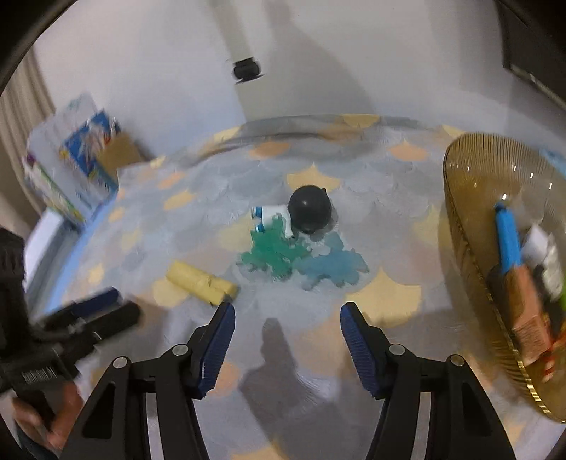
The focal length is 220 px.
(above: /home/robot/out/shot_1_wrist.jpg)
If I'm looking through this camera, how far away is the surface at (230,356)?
around 14.2 cm
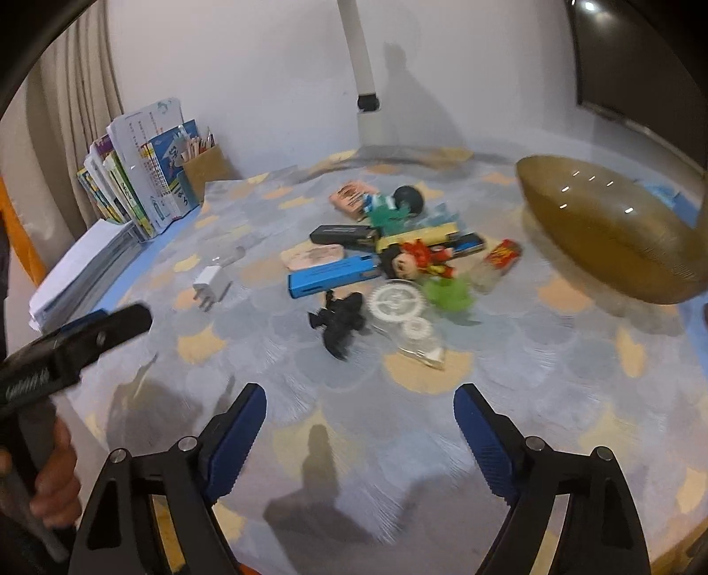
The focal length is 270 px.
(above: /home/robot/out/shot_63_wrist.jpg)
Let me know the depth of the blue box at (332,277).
around 23.2 cm
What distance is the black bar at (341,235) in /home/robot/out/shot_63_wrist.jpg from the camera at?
around 27.1 cm
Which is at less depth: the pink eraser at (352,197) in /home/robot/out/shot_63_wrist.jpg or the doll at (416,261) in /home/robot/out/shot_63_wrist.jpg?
the doll
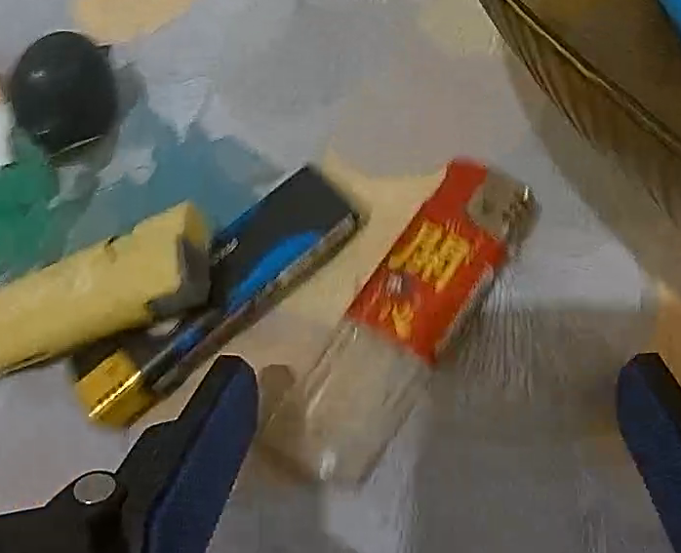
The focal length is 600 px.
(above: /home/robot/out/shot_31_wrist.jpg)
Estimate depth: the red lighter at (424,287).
around 12.5 cm
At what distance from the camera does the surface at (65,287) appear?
around 13.8 cm
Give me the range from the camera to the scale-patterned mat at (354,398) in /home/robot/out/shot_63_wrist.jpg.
around 16.4 cm
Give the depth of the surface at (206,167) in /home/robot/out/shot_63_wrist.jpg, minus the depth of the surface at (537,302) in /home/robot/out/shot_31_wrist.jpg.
32.7 cm
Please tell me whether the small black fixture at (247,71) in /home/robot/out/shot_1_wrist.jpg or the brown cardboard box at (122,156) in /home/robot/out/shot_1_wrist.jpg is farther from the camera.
the brown cardboard box
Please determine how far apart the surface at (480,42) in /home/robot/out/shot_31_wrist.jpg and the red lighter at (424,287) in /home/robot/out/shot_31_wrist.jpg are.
around 8.5 cm
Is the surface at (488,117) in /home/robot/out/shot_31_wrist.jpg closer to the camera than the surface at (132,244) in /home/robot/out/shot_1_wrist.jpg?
yes
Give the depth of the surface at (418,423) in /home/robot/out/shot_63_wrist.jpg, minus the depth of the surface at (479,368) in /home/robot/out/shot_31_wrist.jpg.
2.1 cm
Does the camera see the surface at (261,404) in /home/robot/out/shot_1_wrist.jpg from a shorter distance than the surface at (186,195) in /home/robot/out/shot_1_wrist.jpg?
yes
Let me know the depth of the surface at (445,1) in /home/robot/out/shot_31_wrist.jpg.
around 17.7 cm
